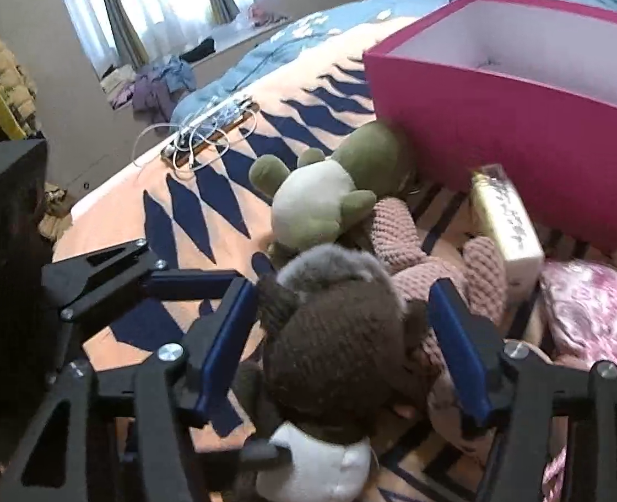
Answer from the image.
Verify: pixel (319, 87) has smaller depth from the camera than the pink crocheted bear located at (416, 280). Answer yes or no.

No.

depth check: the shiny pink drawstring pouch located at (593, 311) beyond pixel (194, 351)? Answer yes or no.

Yes.

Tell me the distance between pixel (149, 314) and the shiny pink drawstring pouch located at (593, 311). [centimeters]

They're about 29.8 centimeters apart.

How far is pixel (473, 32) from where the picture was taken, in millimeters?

That's 303 millimeters.

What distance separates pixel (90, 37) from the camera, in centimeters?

157.4 centimeters, roughly.

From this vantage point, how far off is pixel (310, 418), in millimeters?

Pixel (310, 418) sits about 114 millimeters away.

